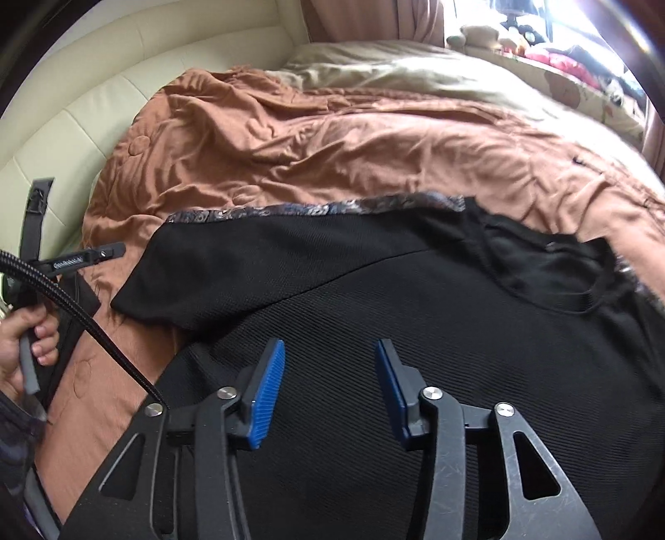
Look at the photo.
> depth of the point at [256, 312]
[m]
0.194
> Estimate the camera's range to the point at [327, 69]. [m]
0.531
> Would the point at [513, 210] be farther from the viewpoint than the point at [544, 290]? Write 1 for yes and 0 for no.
1
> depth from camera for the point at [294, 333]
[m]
0.178
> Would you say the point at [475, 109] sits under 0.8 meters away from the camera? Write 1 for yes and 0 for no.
1
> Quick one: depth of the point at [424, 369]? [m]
0.151
